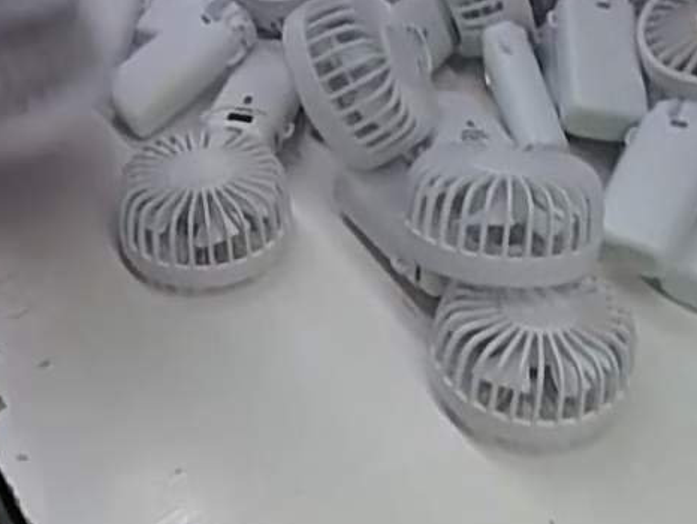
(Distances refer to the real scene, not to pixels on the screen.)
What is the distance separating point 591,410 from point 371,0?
0.731ft

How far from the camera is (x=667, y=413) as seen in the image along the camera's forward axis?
456 millimetres

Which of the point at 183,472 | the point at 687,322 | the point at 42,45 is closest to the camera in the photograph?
the point at 42,45

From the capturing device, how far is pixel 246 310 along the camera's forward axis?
0.51m

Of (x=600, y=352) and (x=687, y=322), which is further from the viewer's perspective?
(x=687, y=322)

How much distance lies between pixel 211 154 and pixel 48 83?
0.355ft

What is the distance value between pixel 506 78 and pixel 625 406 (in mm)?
202

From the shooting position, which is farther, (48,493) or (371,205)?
(371,205)

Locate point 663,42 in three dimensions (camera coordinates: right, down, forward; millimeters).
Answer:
(165, -115, 532)

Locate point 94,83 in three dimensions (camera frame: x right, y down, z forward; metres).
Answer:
(-0.112, -0.079, 0.439)

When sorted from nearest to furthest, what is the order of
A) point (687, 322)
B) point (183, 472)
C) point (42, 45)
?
point (42, 45) → point (183, 472) → point (687, 322)

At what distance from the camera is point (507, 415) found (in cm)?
43.0

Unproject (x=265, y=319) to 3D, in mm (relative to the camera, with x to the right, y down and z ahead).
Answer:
(-42, 29, 504)

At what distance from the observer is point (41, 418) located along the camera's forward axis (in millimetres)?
463

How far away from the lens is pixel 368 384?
46.7 cm

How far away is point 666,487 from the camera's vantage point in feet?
1.41

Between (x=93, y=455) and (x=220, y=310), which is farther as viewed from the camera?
(x=220, y=310)

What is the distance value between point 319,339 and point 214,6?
23.0cm

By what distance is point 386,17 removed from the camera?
49.5 centimetres

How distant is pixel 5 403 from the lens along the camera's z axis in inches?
18.39

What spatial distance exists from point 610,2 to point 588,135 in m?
0.08

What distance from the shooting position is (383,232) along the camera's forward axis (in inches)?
20.13

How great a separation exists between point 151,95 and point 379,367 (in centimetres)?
23.8
